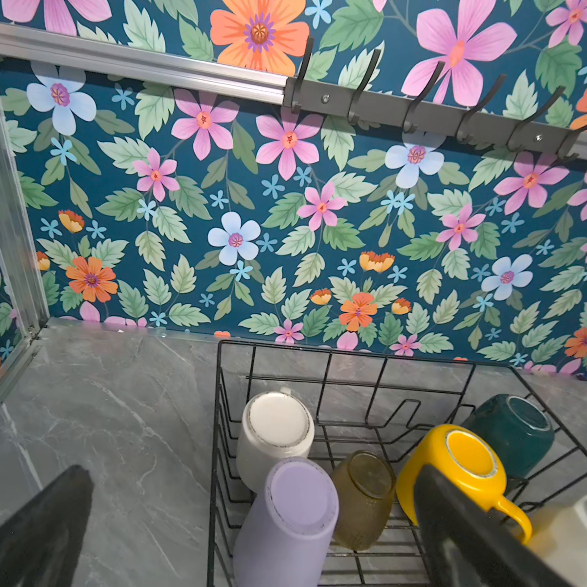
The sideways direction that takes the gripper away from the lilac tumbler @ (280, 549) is left.
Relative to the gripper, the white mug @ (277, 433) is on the right.
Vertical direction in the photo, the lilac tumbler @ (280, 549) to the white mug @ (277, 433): up.
